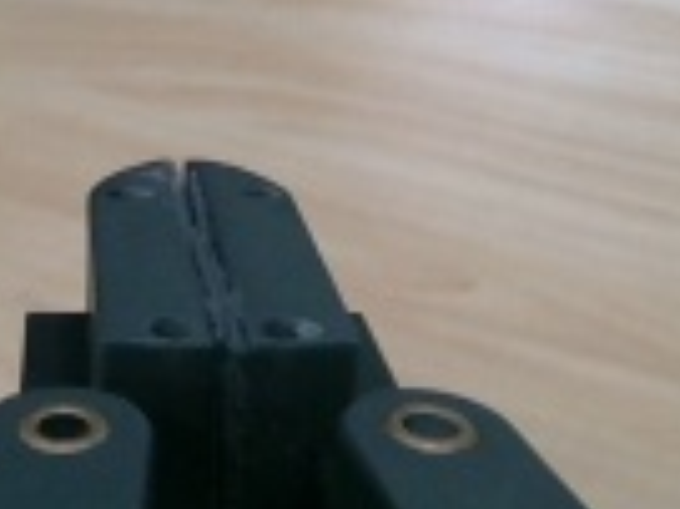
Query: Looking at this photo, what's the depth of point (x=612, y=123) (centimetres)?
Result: Point (x=612, y=123) sits about 36.5 cm away.
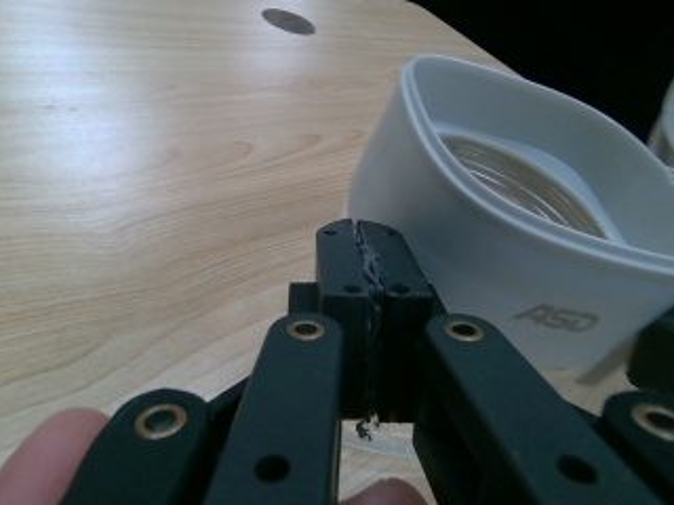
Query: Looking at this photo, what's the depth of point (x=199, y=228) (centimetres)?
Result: Point (x=199, y=228) sits about 19.5 cm away.
